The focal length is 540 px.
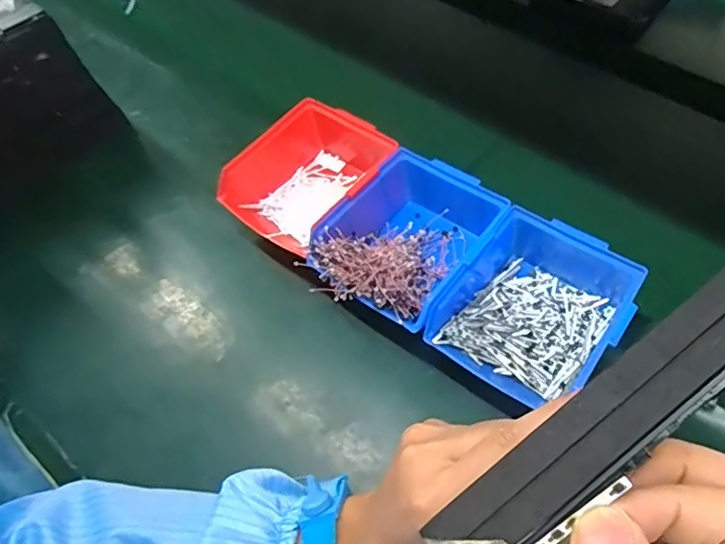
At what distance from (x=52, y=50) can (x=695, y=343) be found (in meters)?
0.622

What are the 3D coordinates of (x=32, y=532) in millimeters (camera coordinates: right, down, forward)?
(-184, 149, 332)

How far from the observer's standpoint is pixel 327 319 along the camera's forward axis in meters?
0.490

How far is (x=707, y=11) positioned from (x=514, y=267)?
1363mm

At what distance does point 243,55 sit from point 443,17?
0.339 metres

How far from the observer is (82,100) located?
2.022ft

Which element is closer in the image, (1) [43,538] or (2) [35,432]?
(1) [43,538]

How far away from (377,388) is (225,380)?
12.8 cm

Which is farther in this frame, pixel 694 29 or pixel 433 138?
pixel 694 29

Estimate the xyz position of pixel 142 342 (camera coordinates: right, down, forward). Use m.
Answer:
(-0.186, 0.063, 0.500)

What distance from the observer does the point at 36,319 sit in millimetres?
544

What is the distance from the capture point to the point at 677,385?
5.69 inches

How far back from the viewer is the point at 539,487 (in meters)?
0.148

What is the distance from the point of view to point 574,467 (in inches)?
5.77

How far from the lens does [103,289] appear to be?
55.0cm

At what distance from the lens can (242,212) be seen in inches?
21.10

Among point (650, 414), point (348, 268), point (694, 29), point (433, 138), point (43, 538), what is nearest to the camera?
point (650, 414)

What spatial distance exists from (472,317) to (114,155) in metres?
0.451

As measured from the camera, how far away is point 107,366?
495 mm

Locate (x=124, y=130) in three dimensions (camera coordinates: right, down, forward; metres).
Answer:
(-0.257, -0.155, 0.653)

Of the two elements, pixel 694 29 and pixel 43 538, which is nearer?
pixel 43 538

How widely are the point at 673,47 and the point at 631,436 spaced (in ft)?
5.355

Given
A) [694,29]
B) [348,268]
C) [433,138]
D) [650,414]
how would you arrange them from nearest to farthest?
[650,414] → [348,268] → [433,138] → [694,29]
